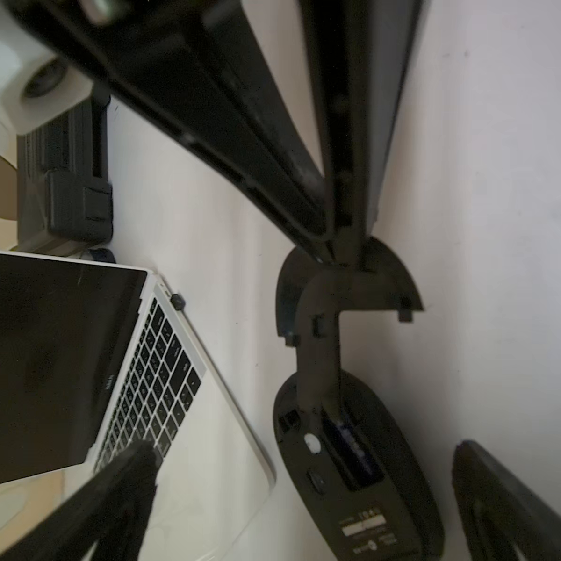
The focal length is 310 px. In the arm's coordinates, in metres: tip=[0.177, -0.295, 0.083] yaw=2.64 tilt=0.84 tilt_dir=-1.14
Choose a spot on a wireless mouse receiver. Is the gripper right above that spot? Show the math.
Wireless mouse receiver: at (177, 300)
Where the gripper would land: (407, 391)
Offset right in the picture ≈ -0.197 m
Offset up in the picture ≈ 0.032 m
Picture right, in the arm's axes = (cos(yaw), sin(yaw)) = (cos(2.64), sin(2.64)) = (-0.877, 0.481)
Picture up, in the arm's axes = (-sin(yaw), cos(yaw)) = (-0.481, -0.877)
Move = offset right × picture right + offset up × picture up = -0.197 × (-0.877, 0.481) + 0.032 × (-0.481, -0.877) = (0.157, -0.123) m
Target = tip + move = (0.177, -0.295) + (0.157, -0.123) = (0.334, -0.418) m
Distance to move = √(0.157² + (-0.123)²) = 0.199 m
Lined up (within 0.02 m)? 0.199 ≥ 0.02, so no
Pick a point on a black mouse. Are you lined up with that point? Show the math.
Black mouse: at (348, 461)
Where the gripper would land: (407, 391)
Offset right in the picture ≈ -0.014 m
Offset up in the picture ≈ -0.025 m
Picture right, in the arm's axes = (cos(yaw), sin(yaw)) = (cos(2.64), sin(2.64)) = (-0.877, 0.481)
Picture up, in the arm's axes = (-sin(yaw), cos(yaw)) = (-0.481, -0.877)
Move = offset right × picture right + offset up × picture up = -0.014 × (-0.877, 0.481) + (-0.025) × (-0.481, -0.877) = (0.024, 0.015) m
Target = tip + move = (0.177, -0.295) + (0.024, 0.015) = (0.201, -0.280) m
Distance to move = √(0.024² + 0.015²) = 0.028 m
Lined up (within 0.02 m)? 0.028 ≥ 0.02, so no
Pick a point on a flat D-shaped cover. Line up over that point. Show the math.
Flat D-shaped cover: at (348, 291)
Where the gripper would land: (407, 391)
Offset right in the picture ≈ 0.004 m
Offset up in the picture ≈ 0.045 m
Picture right, in the arm's axes = (cos(yaw), sin(yaw)) = (cos(2.64), sin(2.64)) = (-0.877, 0.481)
Picture up, in the arm's axes = (-sin(yaw), cos(yaw)) = (-0.481, -0.877)
Move = offset right × picture right + offset up × picture up = 0.004 × (-0.877, 0.481) + 0.045 × (-0.481, -0.877) = (-0.025, -0.038) m
Target = tip + move = (0.177, -0.295) + (-0.025, -0.038) = (0.152, -0.333) m
Distance to move = √((-0.025)² + (-0.038)²) = 0.045 m
Lined up to begin with (within 0.02 m)? 0.045 ≥ 0.02, so no
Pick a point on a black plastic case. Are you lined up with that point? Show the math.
Black plastic case: at (63, 195)
Where the gripper would land: (407, 391)
Offset right in the picture ≈ -0.360 m
Offset up in the picture ≈ 0.136 m
Picture right, in the arm's axes = (cos(yaw), sin(yaw)) = (cos(2.64), sin(2.64)) = (-0.877, 0.481)
Picture up, in the arm's axes = (-sin(yaw), cos(yaw)) = (-0.481, -0.877)
Move = offset right × picture right + offset up × picture up = -0.360 × (-0.877, 0.481) + 0.136 × (-0.481, -0.877) = (0.250, -0.292) m
Target = tip + move = (0.177, -0.295) + (0.250, -0.292) = (0.427, -0.587) m
Distance to move = √(0.250² + (-0.292)²) = 0.384 m
Lined up (within 0.02 m)? 0.384 ≥ 0.02, so no
